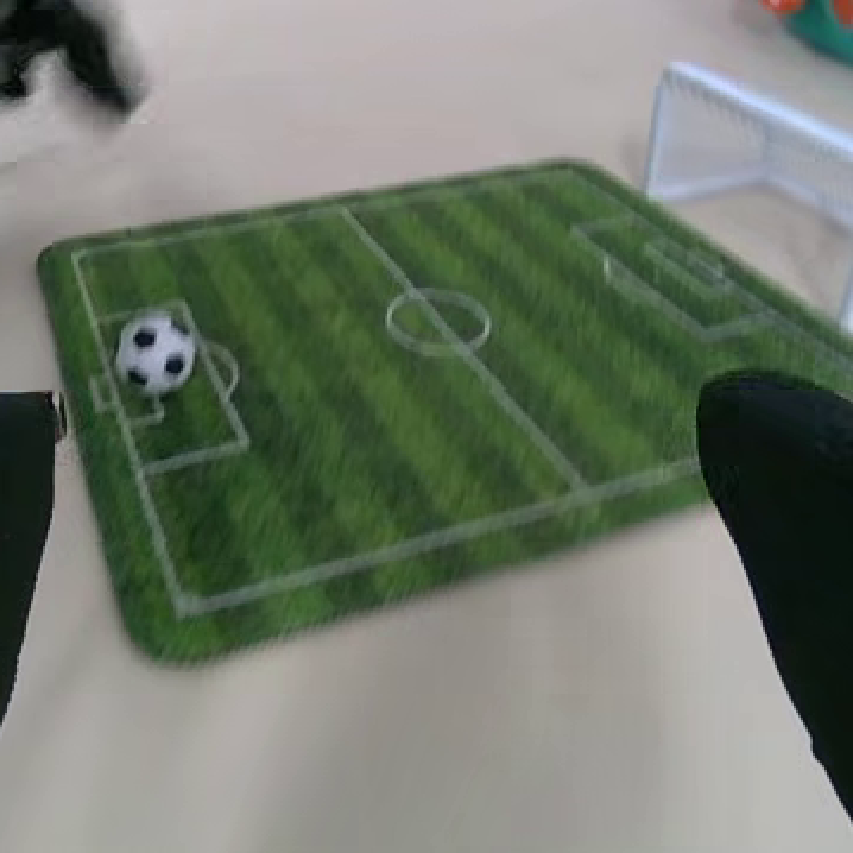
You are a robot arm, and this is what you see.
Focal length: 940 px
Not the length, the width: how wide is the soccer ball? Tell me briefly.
It's about 0.9 inches across.
